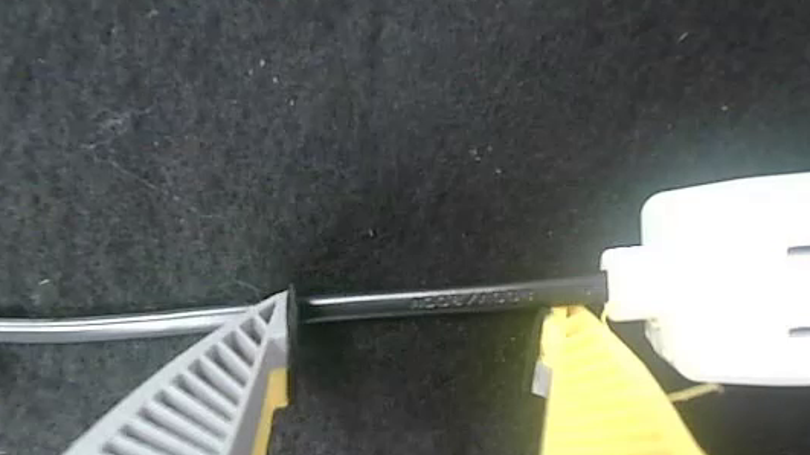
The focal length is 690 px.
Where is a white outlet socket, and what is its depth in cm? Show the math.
Pixel: (749, 275)
Edge pixels: (735, 180), (735, 384)
Apparent span = 384 − 180 = 204 px
Real span ≈ 2.9 cm
Distance = focal length × real span ÷ apparent span = 690 × 2.9 ÷ 204 = 9.8 cm
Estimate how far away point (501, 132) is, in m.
0.116
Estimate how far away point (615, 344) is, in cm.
10.6
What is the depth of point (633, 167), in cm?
11.5
